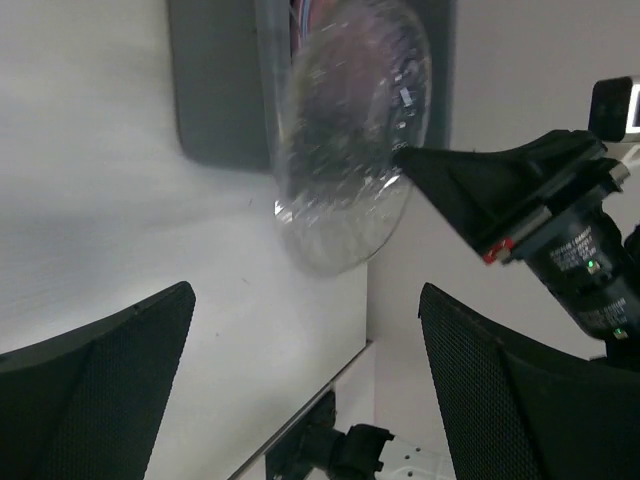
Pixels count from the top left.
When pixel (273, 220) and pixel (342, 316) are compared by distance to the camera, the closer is pixel (273, 220).
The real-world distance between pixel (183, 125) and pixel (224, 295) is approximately 19 centimeters.
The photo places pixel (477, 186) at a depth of 26 centimeters.
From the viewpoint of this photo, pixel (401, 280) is 80 centimeters away.
